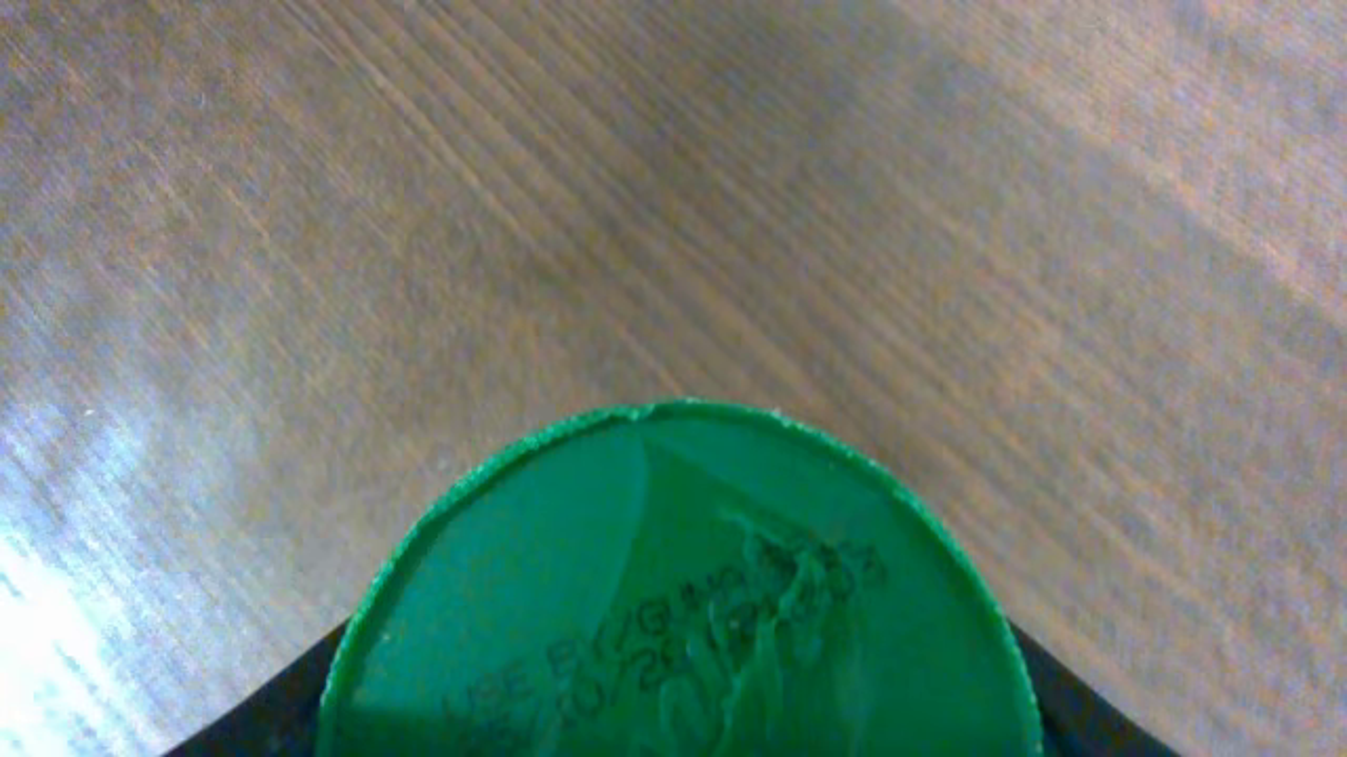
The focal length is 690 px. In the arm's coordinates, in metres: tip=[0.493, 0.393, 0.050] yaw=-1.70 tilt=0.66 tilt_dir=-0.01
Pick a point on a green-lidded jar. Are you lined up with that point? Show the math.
Green-lidded jar: at (676, 587)
Going straight down, the gripper lands at: (666, 627)
Error right in the image ≈ 0.004 m
Error up in the image ≈ 0.008 m
Image right, in the arm's axes = (cos(yaw), sin(yaw)) = (cos(-1.70), sin(-1.70)) = (-0.129, -0.992)
Image up, in the arm's axes = (-sin(yaw), cos(yaw)) = (0.992, -0.129)
Move = error right × image right + error up × image up = 0.004 × (-0.129, -0.992) + 0.008 × (0.992, -0.129) = (0.007, -0.005) m
New position = tip + move = (0.493, 0.393) + (0.007, -0.005) = (0.500, 0.388) m
Distance to move = √(0.007² + (-0.005)²) = 0.009 m
Lined up (within 0.02 m)? 0.009 < 0.02, so yes
